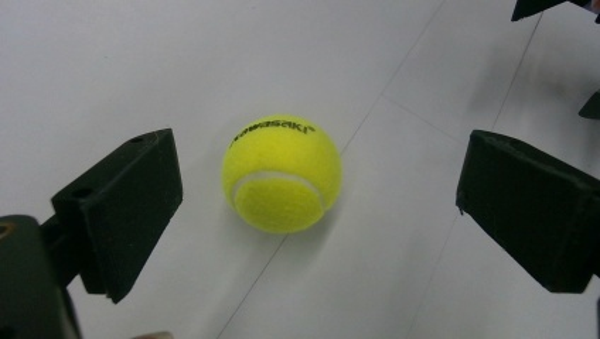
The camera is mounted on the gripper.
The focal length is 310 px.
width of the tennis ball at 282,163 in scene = 6.1 centimeters
